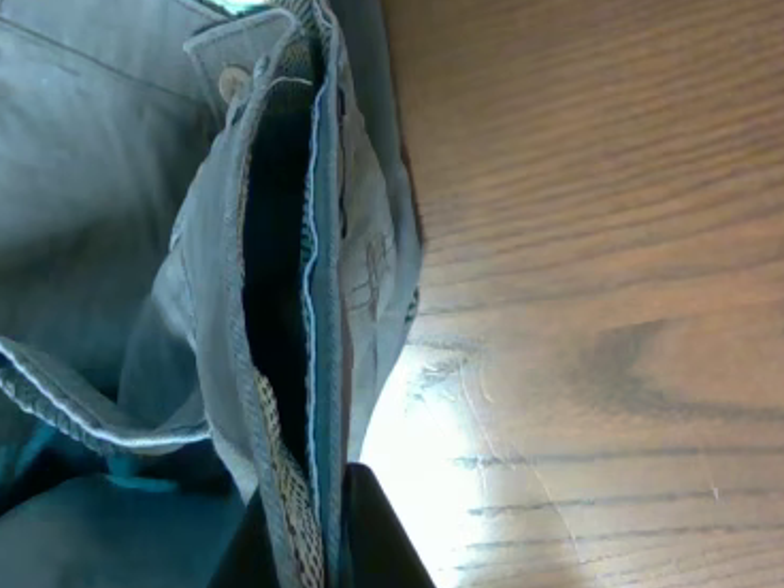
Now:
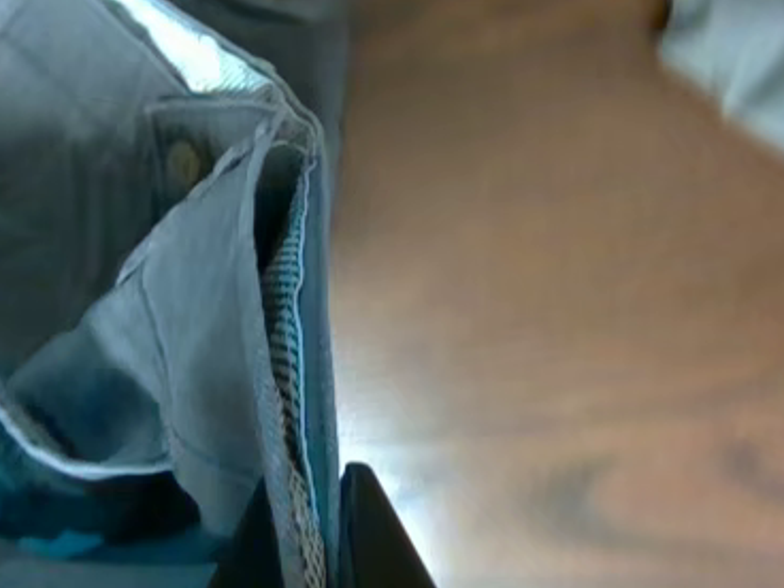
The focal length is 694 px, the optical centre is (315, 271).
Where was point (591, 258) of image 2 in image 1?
[642, 104]
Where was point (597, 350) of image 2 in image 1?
[648, 205]
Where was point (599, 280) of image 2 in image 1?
[651, 127]
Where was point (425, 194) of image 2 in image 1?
[454, 43]
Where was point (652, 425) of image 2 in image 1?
[709, 283]
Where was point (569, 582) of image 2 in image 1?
[618, 450]
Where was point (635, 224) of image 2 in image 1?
[693, 62]
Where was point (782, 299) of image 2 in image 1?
out of view
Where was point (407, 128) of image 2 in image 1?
out of view
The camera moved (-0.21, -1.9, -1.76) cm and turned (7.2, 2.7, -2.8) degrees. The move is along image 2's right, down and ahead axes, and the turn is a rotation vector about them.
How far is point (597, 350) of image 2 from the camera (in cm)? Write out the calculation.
Match in image 1: (648, 205)
Lens distortion: small
Without the rotation = (648, 205) rotated by (-7.2, -2.7, 2.8) degrees = (608, 308)
Shift in y = 308 - 350 = -42 px
Pixels from centre = 308 - 271 = 37 px
Depth = (focal length * move down - pixels from centre * move ahead) / shift = (694 * (-1.9) - 37 * (-1.76)) / (-42) = (-1318.6 - (-65.12)) / (-42) = -1253.48 / (-42) = 29.8 cm
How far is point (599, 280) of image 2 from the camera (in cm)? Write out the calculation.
Match in image 1: (651, 127)
Lens distortion: small
Without the rotation = (651, 127) rotated by (-7.2, -2.7, 2.8) degrees = (611, 233)
Shift in y = 233 - 280 = -47 px
Pixels from centre = 233 - 271 = -38 px
Depth = (focal length * move down - pixels from centre * move ahead) / shift = (694 * (-1.9) - (-38) * (-1.76)) / (-47) = (-1318.6 - 66.88) / (-47) = -1385.48 / (-47) = 29.5 cm
